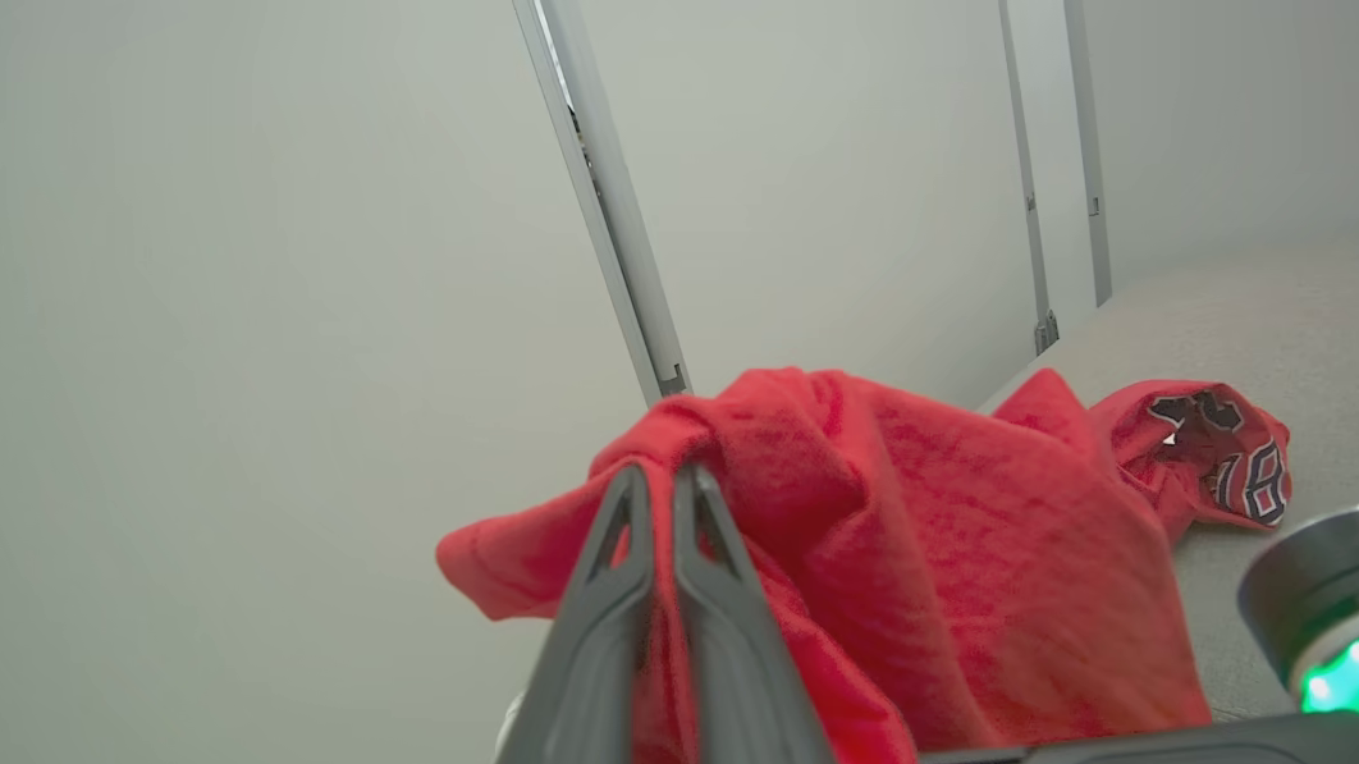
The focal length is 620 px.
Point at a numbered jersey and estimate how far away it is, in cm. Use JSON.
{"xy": [1216, 453], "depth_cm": 41.0}
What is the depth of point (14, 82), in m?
0.393
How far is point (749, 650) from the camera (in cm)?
6.5
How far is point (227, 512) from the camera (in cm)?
49.6
